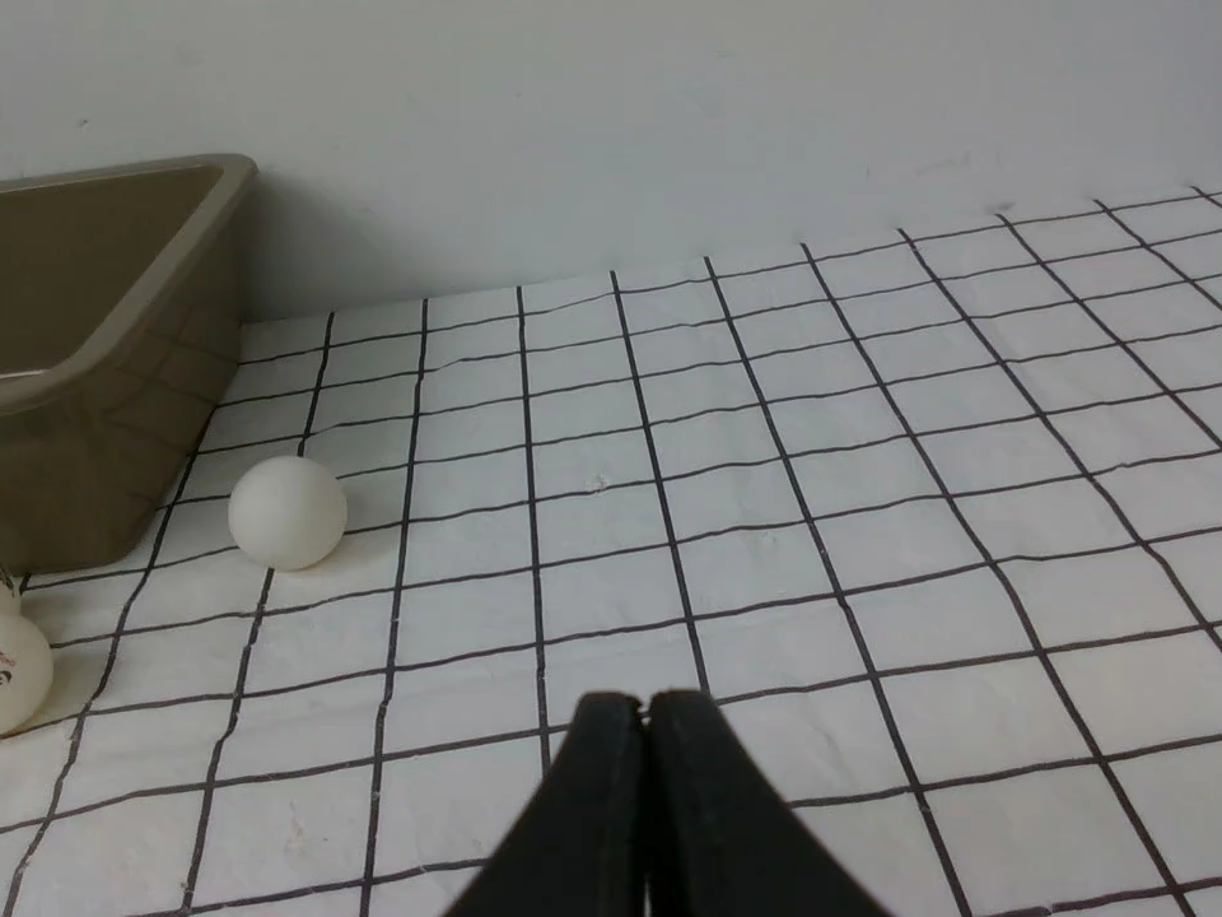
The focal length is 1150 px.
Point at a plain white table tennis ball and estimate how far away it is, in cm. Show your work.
Location: (285, 507)
Edges: (228, 513), (346, 513)
Apparent span = 346 - 228 = 118 px
Real span ≈ 4.0 cm
Depth = focal length × real span / apparent span = 1150 × 4.0 / 118 = 39.0 cm
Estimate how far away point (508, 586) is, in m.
0.39
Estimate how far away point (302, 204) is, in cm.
57.0
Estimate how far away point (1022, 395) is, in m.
0.44
